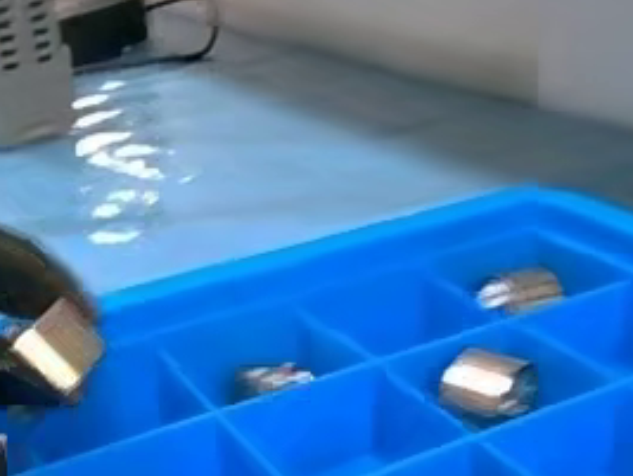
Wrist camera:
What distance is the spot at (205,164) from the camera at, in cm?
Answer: Somewhere near 63.3 cm.
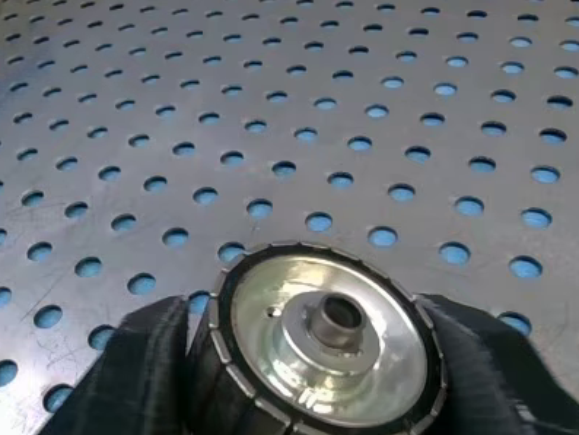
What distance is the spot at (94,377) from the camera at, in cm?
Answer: Somewhere near 7.5 cm.
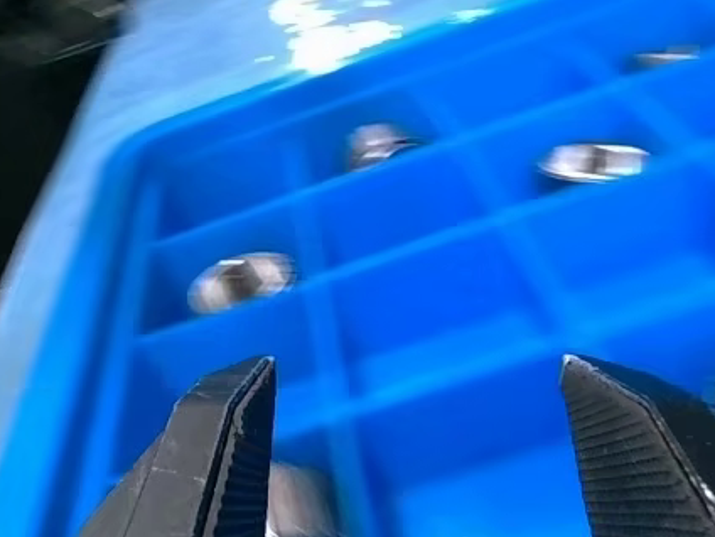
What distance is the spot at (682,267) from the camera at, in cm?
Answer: Somewhere near 18.9 cm.
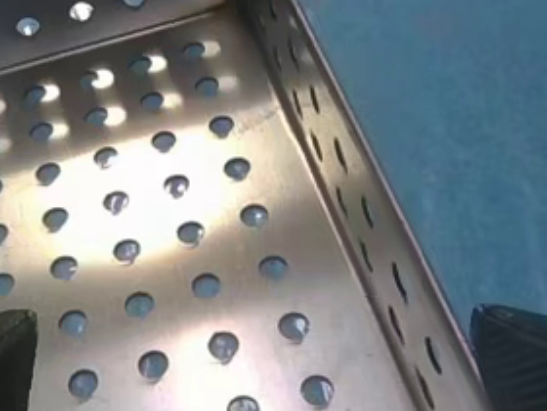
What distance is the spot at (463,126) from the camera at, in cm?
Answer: Somewhere near 18.7 cm.
